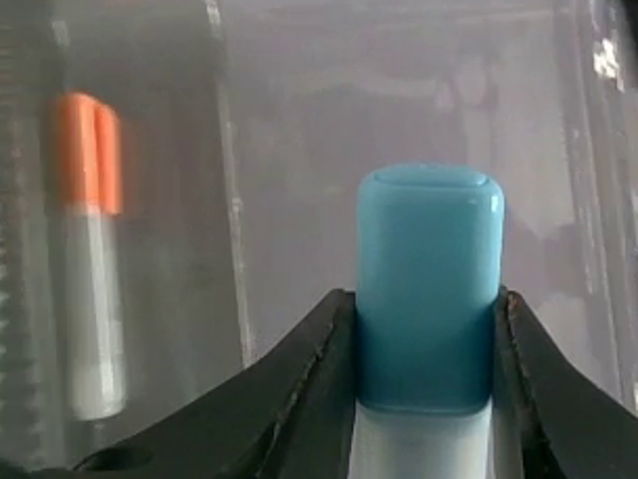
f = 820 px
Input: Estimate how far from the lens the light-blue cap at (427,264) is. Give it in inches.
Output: About 5 inches
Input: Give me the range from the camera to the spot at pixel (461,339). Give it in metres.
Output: About 0.13 metres
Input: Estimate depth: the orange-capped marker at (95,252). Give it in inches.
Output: About 13 inches
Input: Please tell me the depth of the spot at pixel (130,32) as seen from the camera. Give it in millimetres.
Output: About 337 millimetres
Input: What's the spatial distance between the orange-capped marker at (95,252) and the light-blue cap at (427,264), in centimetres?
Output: About 22 centimetres
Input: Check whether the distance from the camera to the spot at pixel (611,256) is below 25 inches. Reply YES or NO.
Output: YES
